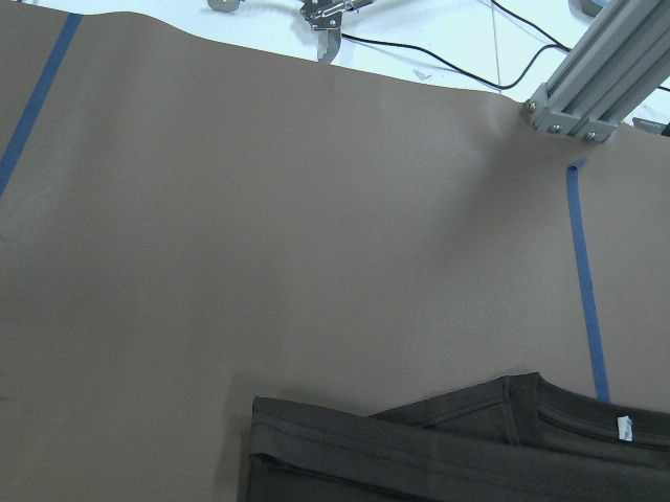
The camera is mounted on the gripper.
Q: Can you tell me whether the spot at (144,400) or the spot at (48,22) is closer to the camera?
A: spot at (144,400)
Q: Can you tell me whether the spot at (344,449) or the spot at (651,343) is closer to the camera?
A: spot at (344,449)
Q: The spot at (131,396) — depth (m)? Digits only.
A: 0.264
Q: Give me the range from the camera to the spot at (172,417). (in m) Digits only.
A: 0.264
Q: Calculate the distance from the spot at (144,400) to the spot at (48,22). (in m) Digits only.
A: 0.291
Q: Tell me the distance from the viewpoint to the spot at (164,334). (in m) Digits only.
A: 0.282
